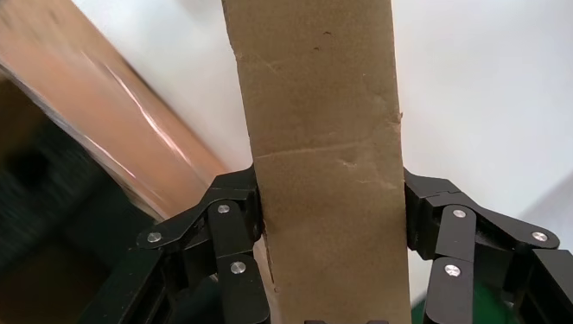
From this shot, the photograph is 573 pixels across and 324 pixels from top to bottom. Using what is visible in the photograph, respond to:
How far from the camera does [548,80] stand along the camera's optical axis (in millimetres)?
398

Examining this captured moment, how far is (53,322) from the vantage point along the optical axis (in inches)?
19.75

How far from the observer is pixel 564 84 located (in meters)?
0.399

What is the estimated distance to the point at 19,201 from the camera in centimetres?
46.4

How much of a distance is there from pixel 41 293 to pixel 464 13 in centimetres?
63.1

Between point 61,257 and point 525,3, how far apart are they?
0.672 metres

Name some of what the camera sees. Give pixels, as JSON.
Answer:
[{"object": "small cardboard box", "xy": [322, 131]}]

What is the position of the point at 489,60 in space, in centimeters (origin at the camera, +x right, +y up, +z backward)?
(21.9, 10.9, -39.5)

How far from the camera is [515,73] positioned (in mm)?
398

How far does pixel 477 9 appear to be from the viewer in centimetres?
38.3

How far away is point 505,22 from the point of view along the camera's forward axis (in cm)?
38.6

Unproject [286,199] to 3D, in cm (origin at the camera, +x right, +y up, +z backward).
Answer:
(0.0, -1.3, -13.6)

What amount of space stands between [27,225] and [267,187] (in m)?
0.464

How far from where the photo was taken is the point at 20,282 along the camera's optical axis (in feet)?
1.680
